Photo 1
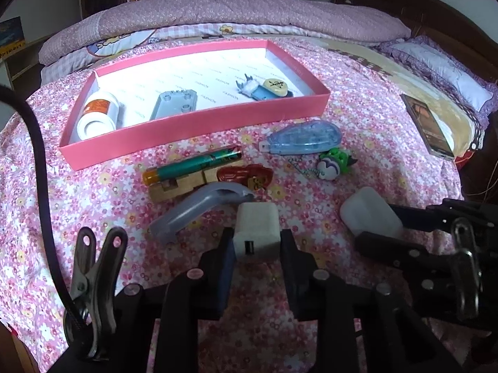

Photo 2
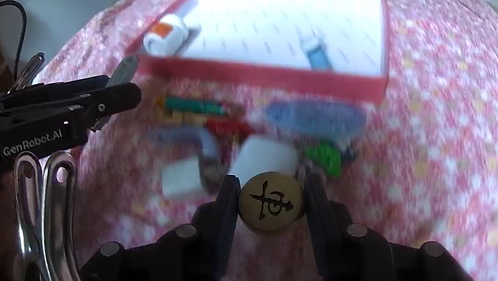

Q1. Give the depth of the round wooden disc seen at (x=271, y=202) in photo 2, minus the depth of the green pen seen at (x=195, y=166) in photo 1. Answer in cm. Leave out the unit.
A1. -4.2

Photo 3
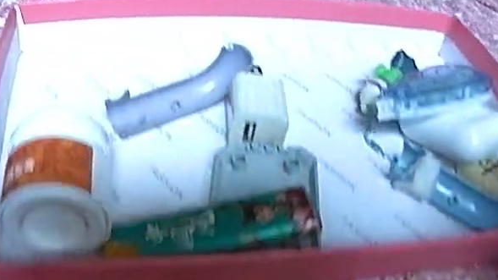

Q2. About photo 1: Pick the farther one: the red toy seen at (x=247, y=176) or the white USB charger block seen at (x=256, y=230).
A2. red toy

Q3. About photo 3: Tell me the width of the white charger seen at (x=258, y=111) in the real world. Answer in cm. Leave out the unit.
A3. 2.7

